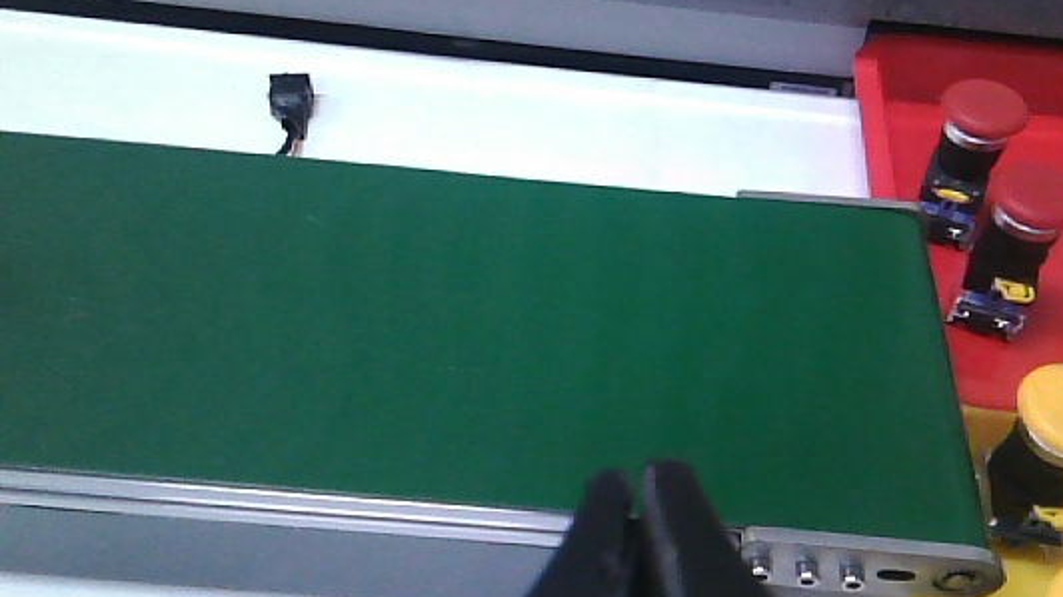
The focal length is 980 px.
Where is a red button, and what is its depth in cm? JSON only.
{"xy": [988, 108], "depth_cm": 43.6}
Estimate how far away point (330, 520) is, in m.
0.30
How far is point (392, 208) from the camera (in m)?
0.38
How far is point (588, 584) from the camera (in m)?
0.09
